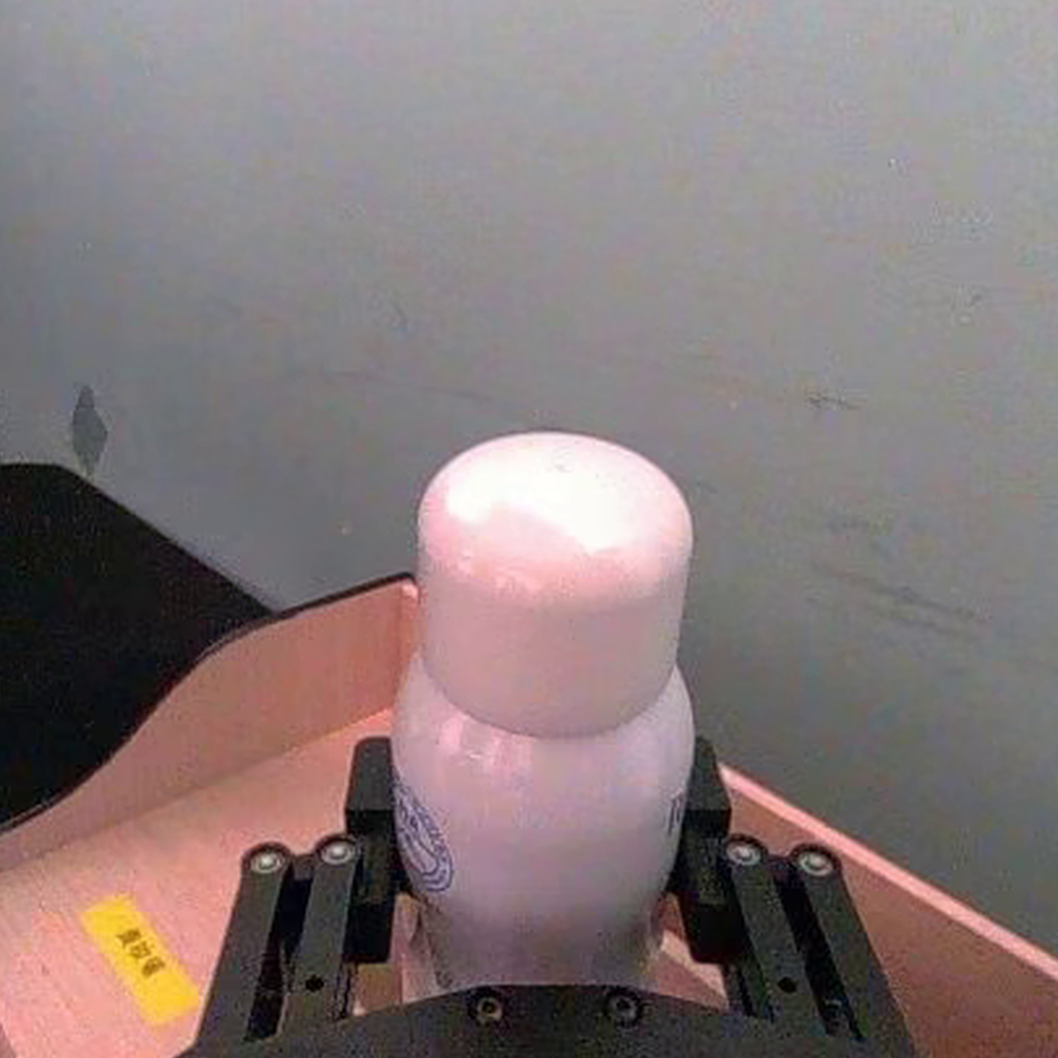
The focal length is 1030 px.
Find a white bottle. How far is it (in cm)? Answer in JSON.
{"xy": [539, 724], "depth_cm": 11.9}
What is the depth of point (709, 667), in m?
0.42
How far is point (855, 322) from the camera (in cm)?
34.3
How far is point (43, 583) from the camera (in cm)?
68.4
